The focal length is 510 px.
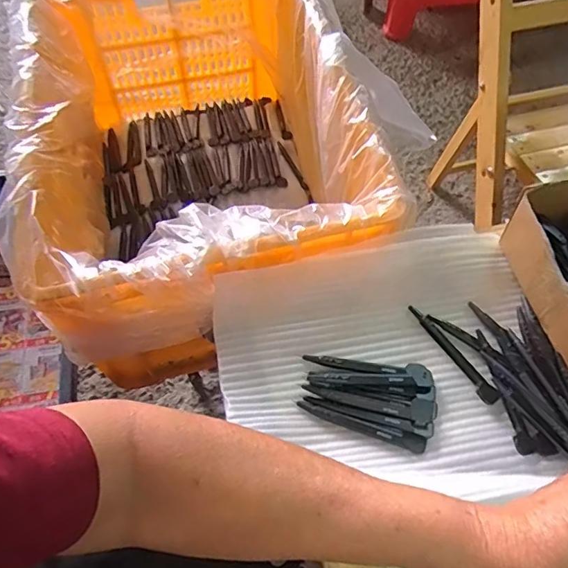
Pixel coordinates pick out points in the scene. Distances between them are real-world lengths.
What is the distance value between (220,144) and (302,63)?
0.218 metres

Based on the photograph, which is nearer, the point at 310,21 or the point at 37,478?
the point at 37,478

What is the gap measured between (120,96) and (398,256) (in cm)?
57.7

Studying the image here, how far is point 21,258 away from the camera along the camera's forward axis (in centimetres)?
42.9

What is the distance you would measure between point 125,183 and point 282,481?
0.618 meters

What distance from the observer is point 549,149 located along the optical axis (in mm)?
892

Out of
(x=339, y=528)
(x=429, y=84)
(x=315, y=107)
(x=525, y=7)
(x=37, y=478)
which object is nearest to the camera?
(x=37, y=478)

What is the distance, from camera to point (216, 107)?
2.754 ft

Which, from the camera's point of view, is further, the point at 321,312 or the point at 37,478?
the point at 321,312

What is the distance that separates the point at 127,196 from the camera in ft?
2.492

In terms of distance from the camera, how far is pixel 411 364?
0.412 meters

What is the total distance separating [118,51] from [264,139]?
253 mm

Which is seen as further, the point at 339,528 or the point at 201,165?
the point at 201,165

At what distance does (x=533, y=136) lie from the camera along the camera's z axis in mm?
903

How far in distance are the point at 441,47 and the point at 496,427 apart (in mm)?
1358

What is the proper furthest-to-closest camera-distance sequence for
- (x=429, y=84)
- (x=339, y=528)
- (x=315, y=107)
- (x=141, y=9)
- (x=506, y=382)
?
1. (x=429, y=84)
2. (x=141, y=9)
3. (x=315, y=107)
4. (x=506, y=382)
5. (x=339, y=528)

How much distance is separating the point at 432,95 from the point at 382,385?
1.168m

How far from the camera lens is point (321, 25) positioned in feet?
1.930

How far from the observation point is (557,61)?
1.466 meters

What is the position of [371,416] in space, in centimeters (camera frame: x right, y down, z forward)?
(6.6, 10.0, 38.4)

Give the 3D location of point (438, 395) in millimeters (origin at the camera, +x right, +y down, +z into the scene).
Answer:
(121, 87, 398)

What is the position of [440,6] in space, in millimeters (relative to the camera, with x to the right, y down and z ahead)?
(450, -796, 1446)

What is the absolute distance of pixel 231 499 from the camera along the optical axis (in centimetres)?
25.8
